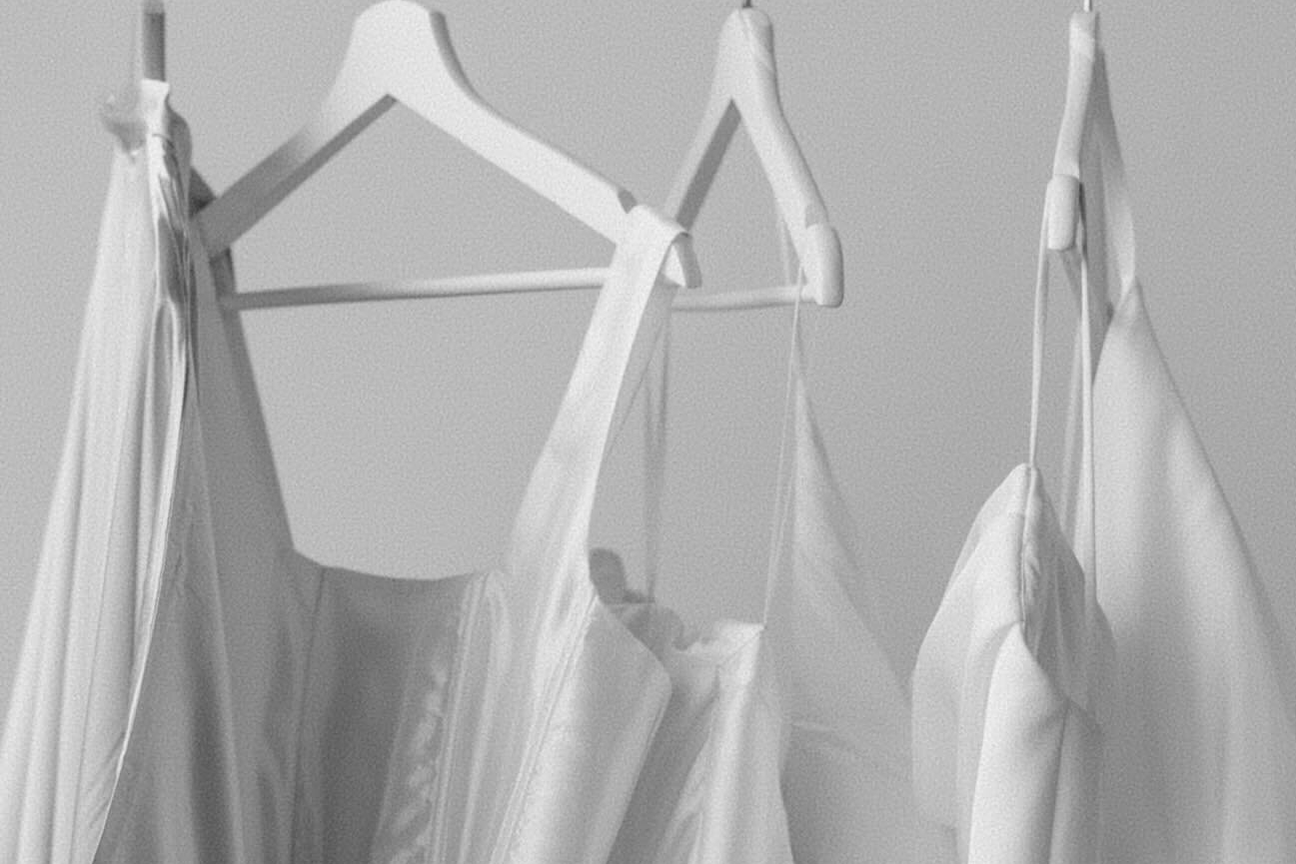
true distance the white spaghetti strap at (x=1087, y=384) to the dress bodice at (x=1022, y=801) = 0.8 feet
